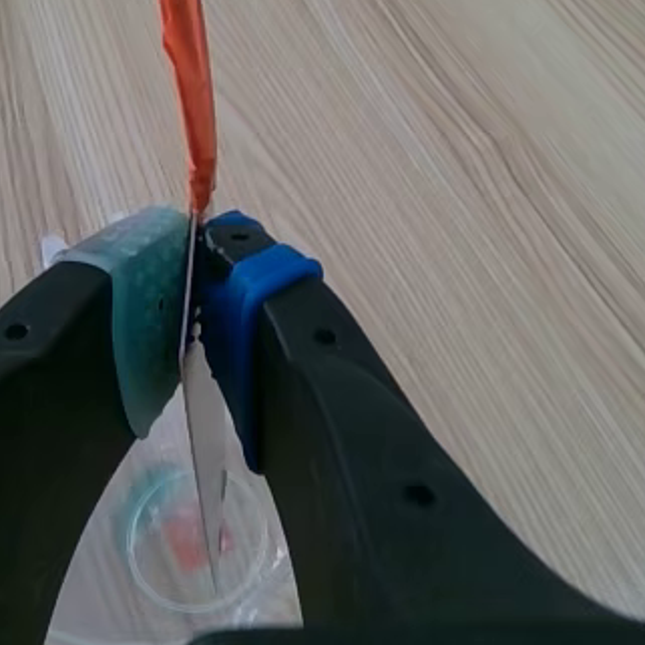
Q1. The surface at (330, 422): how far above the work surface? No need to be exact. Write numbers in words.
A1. twenty-one centimetres

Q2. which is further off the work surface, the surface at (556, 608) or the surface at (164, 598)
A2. the surface at (556, 608)

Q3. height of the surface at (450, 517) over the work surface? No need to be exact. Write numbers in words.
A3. twenty-two centimetres

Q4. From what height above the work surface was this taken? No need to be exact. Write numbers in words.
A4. twenty-eight centimetres

